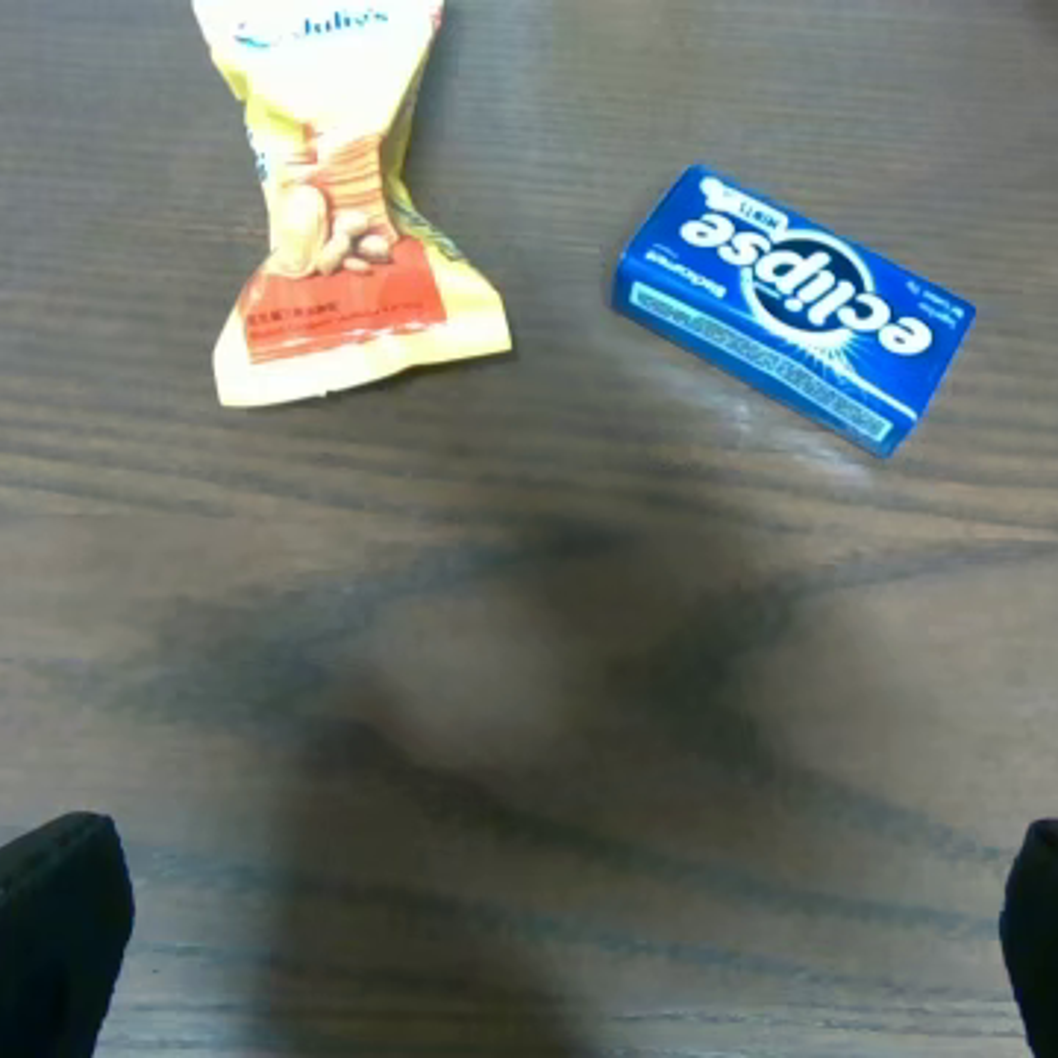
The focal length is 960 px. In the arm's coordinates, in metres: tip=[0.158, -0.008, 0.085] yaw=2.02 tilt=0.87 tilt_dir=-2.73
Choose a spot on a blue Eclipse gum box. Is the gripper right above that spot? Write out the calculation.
Blue Eclipse gum box: at (765, 292)
Going straight down, the gripper lands at: (529, 904)
Error right in the picture ≈ 0.050 m
Error up in the picture ≈ 0.128 m
Picture right, in the arm's axes = (cos(yaw), sin(yaw)) = (cos(2.02), sin(2.02)) = (-0.434, 0.901)
Picture up, in the arm's axes = (-sin(yaw), cos(yaw)) = (-0.901, -0.434)
Move = error right × picture right + error up × picture up = 0.050 × (-0.434, 0.901) + 0.128 × (-0.901, -0.434) = (-0.137, -0.011) m
New position = tip + move = (0.158, -0.008) + (-0.137, -0.011) = (0.021, -0.019) m
Distance to move = √((-0.137)² + (-0.011)²) = 0.137 m
Lined up (within 0.02 m)? 0.137 ≥ 0.02, so no
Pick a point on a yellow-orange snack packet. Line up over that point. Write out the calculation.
Yellow-orange snack packet: at (365, 298)
Going straight down, the gripper lands at: (529, 904)
Error right in the picture ≈ -0.039 m
Error up in the picture ≈ 0.123 m
Picture right, in the arm's axes = (cos(yaw), sin(yaw)) = (cos(2.02), sin(2.02)) = (-0.434, 0.901)
Picture up, in the arm's axes = (-sin(yaw), cos(yaw)) = (-0.901, -0.434)
Move = error right × picture right + error up × picture up = -0.039 × (-0.434, 0.901) + 0.123 × (-0.901, -0.434) = (-0.094, -0.089) m
New position = tip + move = (0.158, -0.008) + (-0.094, -0.089) = (0.064, -0.097) m
Distance to move = √((-0.094)² + (-0.089)²) = 0.129 m
Lined up before the move (within 0.02 m)? 0.129 ≥ 0.02, so no
